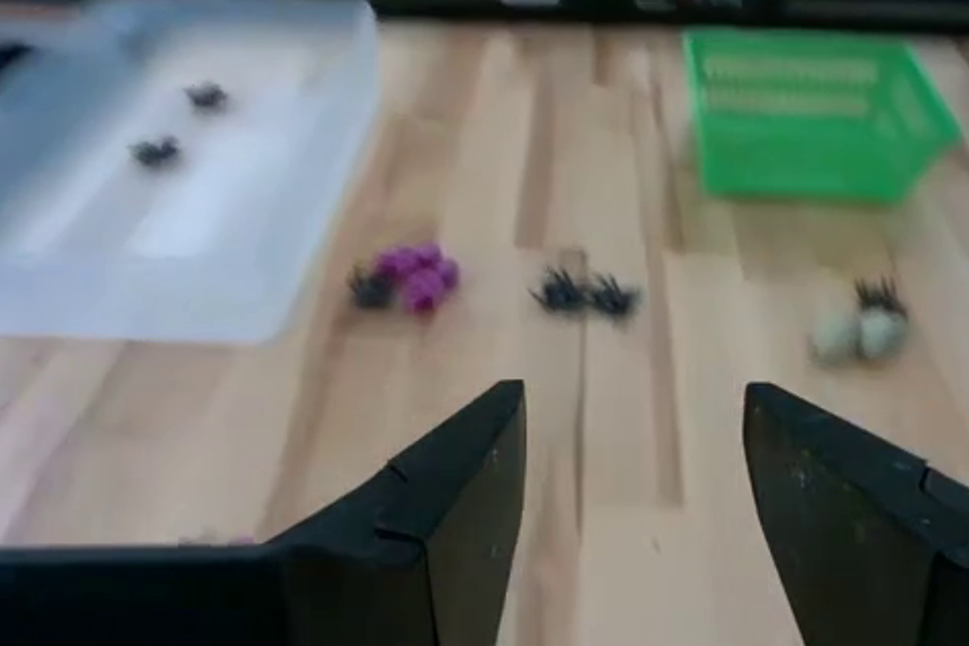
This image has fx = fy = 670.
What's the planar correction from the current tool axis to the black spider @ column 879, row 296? Move the gripper 15.1 cm to the right and 6.6 cm down.
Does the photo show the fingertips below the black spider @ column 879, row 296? Yes.
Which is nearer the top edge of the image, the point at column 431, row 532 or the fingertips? The fingertips are nearer the top of the image than the point at column 431, row 532.
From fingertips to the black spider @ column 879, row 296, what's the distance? Distance is 28.8 cm.
